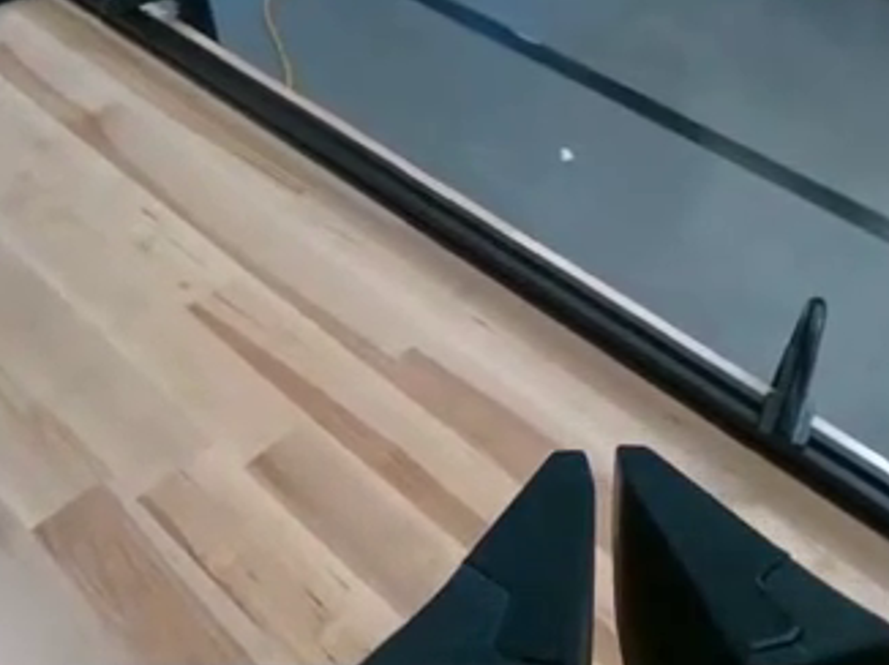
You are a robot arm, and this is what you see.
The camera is 38.0 centimetres above the table.
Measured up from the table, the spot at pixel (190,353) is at 0.0 centimetres.
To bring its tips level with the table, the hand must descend 28.6 centimetres.
